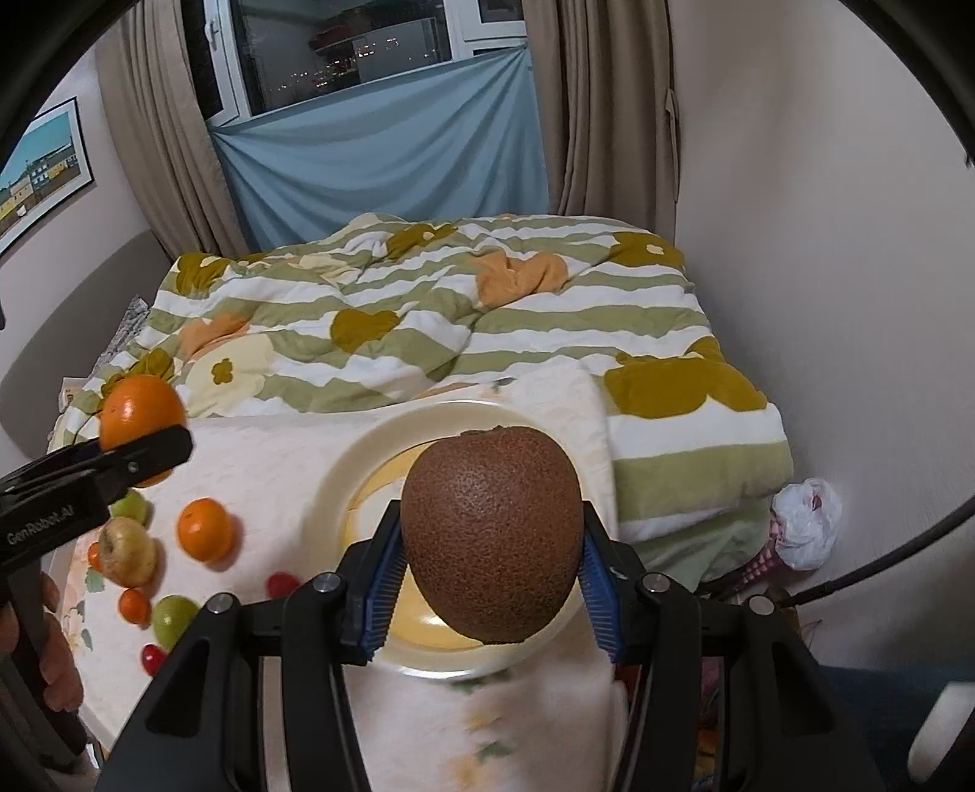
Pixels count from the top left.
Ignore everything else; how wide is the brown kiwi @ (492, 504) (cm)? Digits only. 4.7
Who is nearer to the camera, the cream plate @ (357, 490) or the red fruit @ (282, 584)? red fruit
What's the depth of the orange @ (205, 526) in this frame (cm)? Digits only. 22.8
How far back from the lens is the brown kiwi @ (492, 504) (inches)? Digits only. 3.5
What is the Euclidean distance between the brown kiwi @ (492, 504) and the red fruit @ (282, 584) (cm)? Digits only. 21.4
